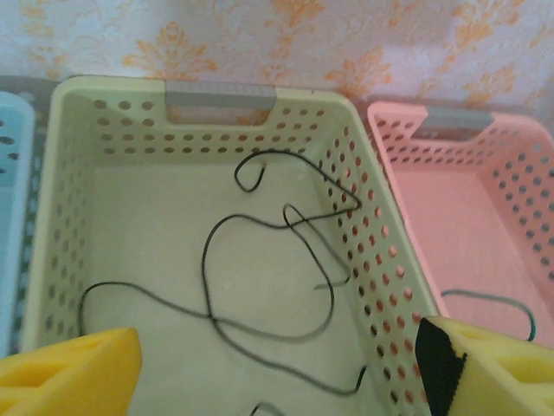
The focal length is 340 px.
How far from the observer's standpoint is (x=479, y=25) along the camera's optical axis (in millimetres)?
248

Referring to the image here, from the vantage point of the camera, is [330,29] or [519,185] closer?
[330,29]

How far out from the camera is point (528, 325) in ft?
1.04

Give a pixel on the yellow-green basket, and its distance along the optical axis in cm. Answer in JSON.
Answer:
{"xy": [221, 94], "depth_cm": 24.0}

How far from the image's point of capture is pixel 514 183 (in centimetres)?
36.0

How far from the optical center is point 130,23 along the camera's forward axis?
0.19m

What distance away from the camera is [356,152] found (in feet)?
0.86

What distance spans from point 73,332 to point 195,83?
6.87 inches

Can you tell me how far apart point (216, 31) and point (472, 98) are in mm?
256

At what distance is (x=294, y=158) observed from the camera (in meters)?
0.32

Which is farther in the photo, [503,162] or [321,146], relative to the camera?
[503,162]

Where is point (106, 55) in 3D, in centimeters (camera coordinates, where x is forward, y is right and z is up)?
(20.7, -10.2, 9.4)

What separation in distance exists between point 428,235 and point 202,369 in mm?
241

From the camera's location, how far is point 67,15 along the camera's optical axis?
18.1cm

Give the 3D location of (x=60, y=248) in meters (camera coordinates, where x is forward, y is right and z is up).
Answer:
(0.182, -0.114, -0.021)

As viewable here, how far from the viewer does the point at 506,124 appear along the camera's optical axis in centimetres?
32.8

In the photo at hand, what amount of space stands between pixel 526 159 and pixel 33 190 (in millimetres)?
423

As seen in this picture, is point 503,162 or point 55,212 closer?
point 55,212
